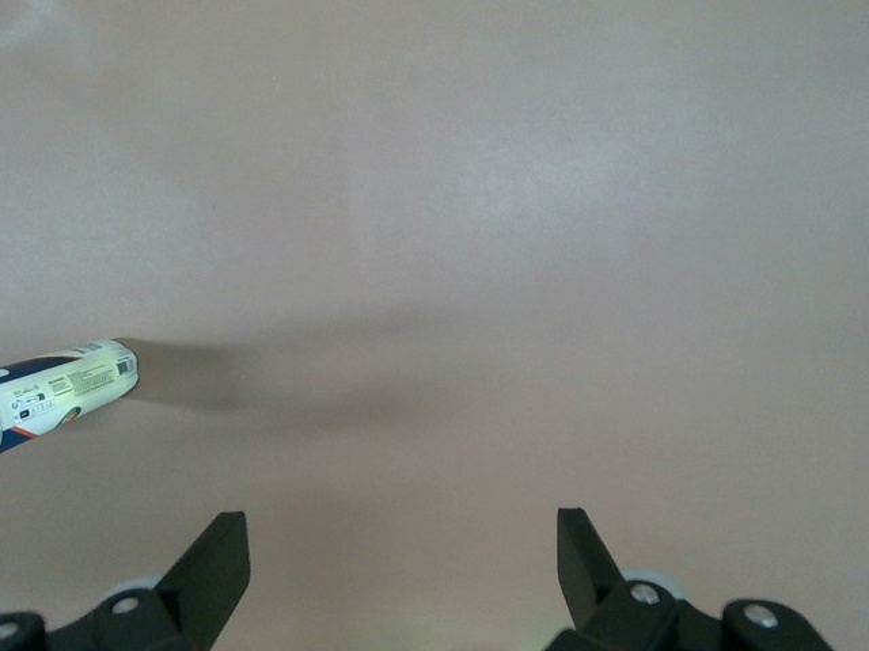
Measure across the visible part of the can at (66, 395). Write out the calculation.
Physical size ~ 7.1 cm
Endpoints: (54, 353), (73, 420)
Size in the image = sqrt((73 - 54)**2 + (420 - 353)**2) = 70 px
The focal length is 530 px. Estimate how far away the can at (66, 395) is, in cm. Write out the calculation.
Depth = focal length * physical size / size in the image = 530 * 7.1 / 70 = 53.8 cm
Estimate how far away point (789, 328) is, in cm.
60.3
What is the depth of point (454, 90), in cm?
57.2
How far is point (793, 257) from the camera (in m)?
0.59
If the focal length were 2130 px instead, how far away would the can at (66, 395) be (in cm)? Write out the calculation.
Depth = focal length * physical size / size in the image = 2130 * 7.1 / 70 = 216.0 cm
